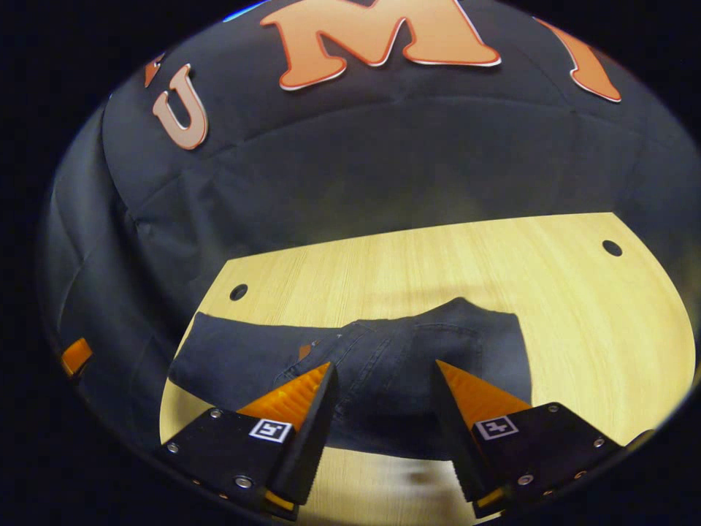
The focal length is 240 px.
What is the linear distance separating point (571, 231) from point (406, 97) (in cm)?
45.6

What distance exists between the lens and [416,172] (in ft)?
1.218

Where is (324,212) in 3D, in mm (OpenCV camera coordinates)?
(-57, -122, 485)

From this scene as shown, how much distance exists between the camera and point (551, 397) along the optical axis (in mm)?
151

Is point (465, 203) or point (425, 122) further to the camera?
point (465, 203)

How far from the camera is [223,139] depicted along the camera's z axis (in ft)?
1.256

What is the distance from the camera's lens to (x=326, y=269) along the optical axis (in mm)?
470

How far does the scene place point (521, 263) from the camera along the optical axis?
32.6cm

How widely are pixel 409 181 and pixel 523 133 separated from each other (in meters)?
0.237

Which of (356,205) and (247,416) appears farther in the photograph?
(356,205)

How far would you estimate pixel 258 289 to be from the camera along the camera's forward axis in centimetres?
49.8

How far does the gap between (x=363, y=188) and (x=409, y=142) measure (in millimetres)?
132

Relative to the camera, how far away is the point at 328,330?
32.4cm

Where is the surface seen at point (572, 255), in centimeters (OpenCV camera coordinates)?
(42.0, -2.1, 29.5)

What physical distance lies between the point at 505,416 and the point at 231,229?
2.271ft

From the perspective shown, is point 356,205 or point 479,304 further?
point 356,205

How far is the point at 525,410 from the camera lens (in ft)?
0.184
